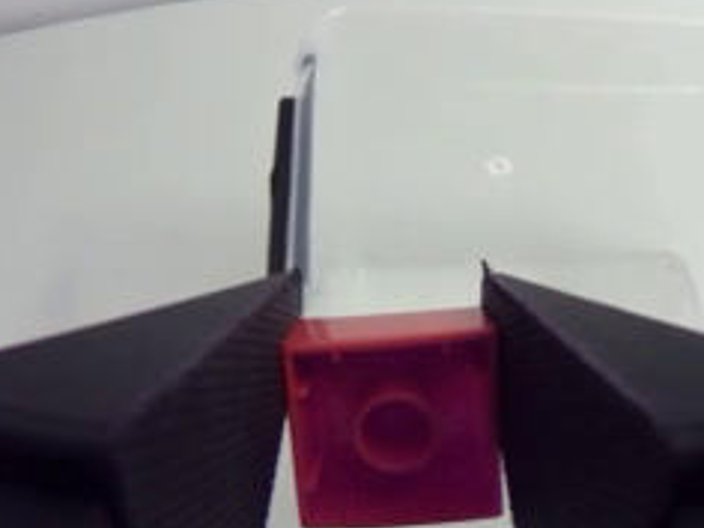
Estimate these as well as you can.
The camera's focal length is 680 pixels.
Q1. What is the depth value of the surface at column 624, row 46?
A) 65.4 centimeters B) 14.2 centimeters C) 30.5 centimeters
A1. C

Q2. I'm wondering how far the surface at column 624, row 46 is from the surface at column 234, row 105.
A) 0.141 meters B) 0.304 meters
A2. B

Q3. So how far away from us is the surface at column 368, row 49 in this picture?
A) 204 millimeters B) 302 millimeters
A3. B

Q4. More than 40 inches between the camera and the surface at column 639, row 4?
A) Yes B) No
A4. B

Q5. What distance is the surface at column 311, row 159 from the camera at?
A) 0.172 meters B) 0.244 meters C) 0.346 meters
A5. B

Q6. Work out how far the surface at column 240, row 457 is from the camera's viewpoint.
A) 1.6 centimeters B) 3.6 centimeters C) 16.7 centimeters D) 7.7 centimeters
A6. D

